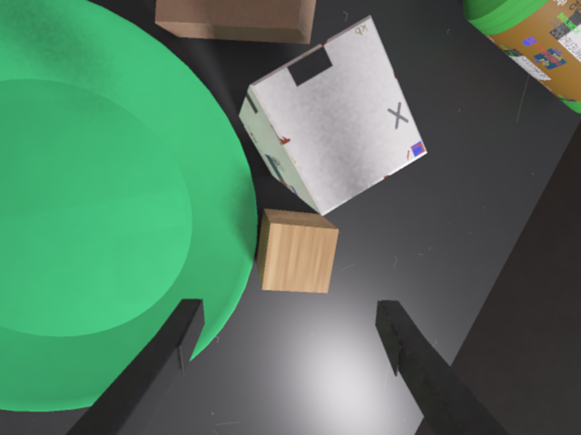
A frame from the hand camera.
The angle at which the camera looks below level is 73 degrees.
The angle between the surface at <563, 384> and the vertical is 0 degrees.
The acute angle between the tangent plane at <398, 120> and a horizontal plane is 0 degrees.
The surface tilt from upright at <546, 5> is 42 degrees.
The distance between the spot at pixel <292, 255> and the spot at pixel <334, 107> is 10.4 centimeters.
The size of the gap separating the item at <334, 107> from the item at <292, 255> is 2.2 centimeters.
